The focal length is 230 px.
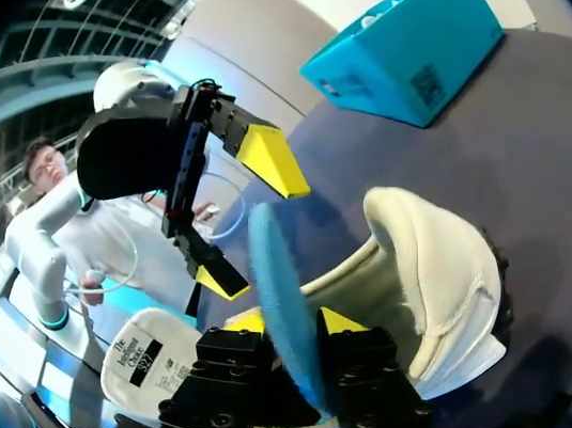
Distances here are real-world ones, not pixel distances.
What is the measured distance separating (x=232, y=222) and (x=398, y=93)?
0.630 meters

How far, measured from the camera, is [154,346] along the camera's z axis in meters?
0.104

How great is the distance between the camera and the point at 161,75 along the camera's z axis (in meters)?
1.207

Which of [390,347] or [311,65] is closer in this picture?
[390,347]

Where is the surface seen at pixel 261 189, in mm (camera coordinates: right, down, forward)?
(-73, -73, 665)

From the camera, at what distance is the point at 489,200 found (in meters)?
0.125

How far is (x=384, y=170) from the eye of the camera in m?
0.258

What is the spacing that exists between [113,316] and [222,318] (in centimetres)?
210.6

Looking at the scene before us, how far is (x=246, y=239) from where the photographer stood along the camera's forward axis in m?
0.523

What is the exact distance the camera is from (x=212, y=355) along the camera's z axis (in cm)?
6.9

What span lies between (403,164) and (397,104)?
86 millimetres

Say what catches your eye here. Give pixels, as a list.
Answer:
- insole (282,284)

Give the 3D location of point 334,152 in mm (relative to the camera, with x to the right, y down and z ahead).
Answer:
(88, -116, 401)

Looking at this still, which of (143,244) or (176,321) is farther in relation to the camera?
(143,244)

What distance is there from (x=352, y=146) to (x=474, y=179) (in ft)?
0.760

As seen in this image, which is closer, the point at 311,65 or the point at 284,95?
the point at 311,65

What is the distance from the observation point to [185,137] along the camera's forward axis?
14.5 centimetres

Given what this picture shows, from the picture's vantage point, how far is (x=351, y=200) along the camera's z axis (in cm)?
28.2
